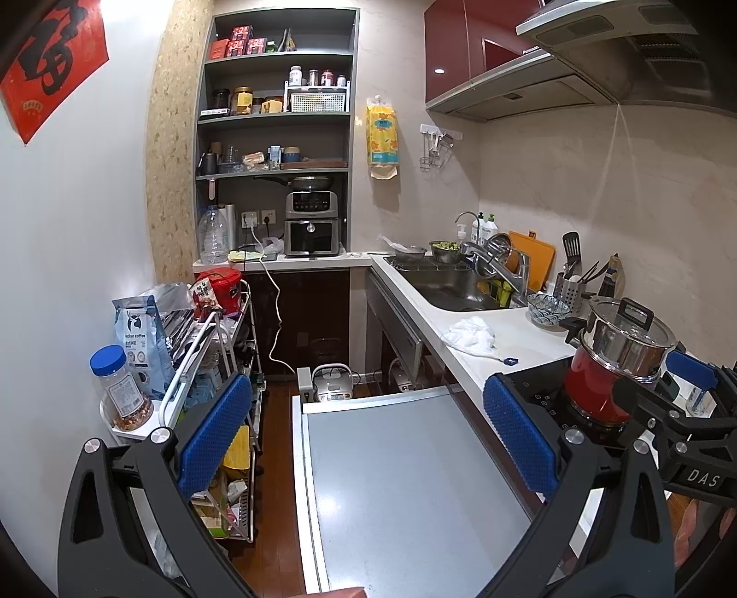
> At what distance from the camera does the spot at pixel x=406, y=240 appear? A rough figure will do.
1453mm
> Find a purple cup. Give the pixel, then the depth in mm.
not visible
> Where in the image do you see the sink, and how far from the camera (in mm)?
x=449, y=288, 1473mm
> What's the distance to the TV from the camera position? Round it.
can't see any TV
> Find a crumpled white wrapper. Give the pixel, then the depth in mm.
x=470, y=335, 656mm
